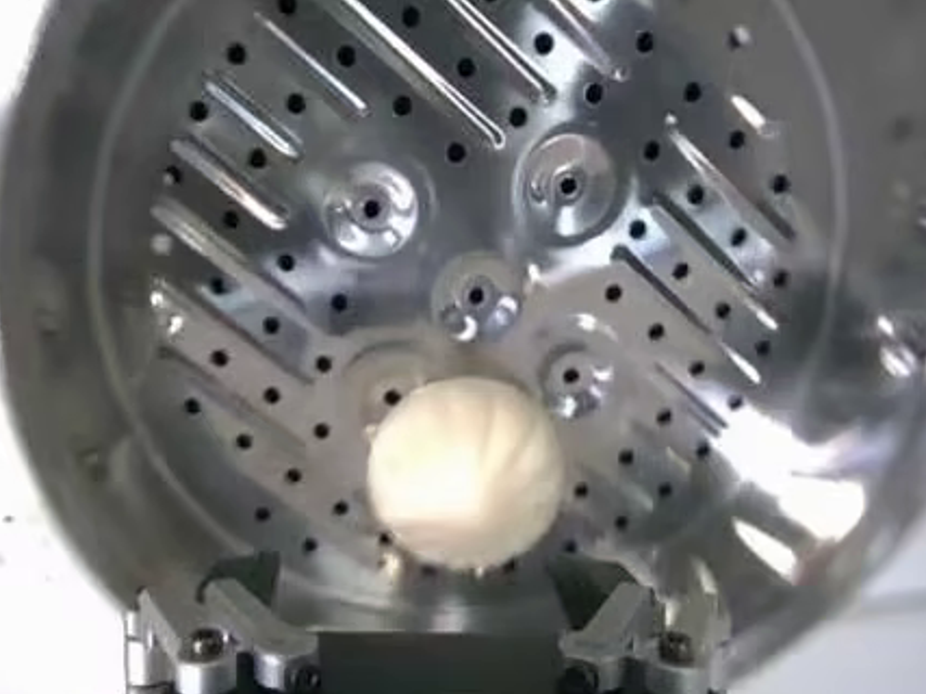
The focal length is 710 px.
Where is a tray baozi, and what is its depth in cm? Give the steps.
Location: (467, 469)
Opposite edges: (367, 472), (564, 472)
Span in the image = 564 - 367 = 197 px
Physical span ≈ 7.4 cm
Depth = focal length × physical span / span in the image = 710 × 7.4 / 197 = 26.7 cm
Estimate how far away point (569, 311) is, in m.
0.273
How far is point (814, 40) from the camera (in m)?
0.235
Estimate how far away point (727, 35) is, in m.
0.243
